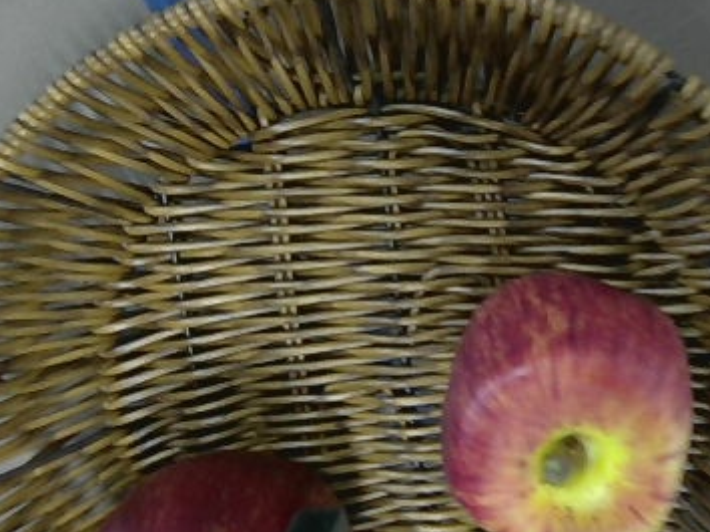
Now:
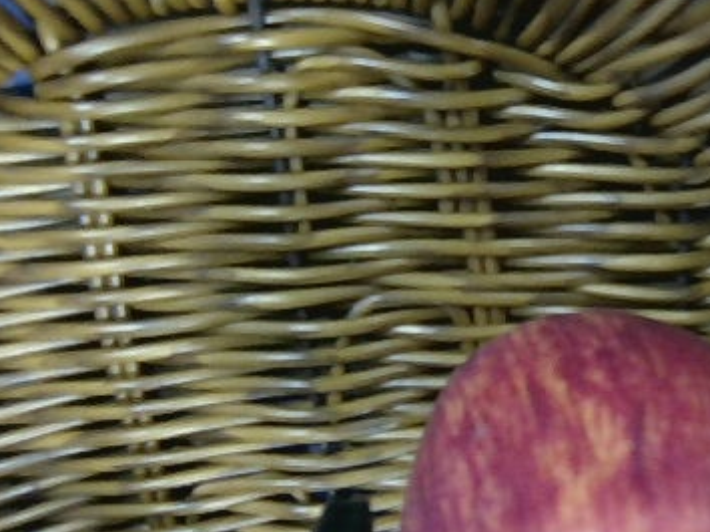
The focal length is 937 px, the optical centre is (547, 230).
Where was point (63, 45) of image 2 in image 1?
[270, 123]
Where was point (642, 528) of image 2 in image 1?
[571, 359]
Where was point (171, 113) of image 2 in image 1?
[326, 161]
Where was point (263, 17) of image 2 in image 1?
[380, 108]
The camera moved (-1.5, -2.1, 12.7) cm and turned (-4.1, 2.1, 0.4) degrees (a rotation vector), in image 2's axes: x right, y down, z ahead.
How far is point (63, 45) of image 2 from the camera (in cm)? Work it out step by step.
In image 1: (270, 123)
Lens distortion: small
With the camera's turn undone = (270, 123) rotated by (4.1, -2.1, -0.4) degrees = (228, 55)
Shift in x = 228 - 63 = 165 px
Pixels from centre = 228 - 547 = -319 px
Depth = (focal length * move right - pixels from centre * move ahead) / shift = (937 * (-1.5) - (-319) * 12.7) / 165 = (-1405.5 - (-4051.3)) / 165 = 2645.8 / 165 = 16.0 cm
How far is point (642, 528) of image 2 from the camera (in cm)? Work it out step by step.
In image 1: (571, 359)
Lens distortion: small
With the camera's turn undone = (571, 359) rotated by (4.1, -2.1, -0.4) degrees = (537, 291)
Shift in y = 291 - 528 = -237 px
Pixels from centre = 291 - 230 = 61 px
Depth = (focal length * move down - pixels from centre * move ahead) / shift = (937 * (-2.1) - 61 * 12.7) / (-237) = (-1967.7 - 774.7) / (-237) = -2742.4 / (-237) = 11.6 cm
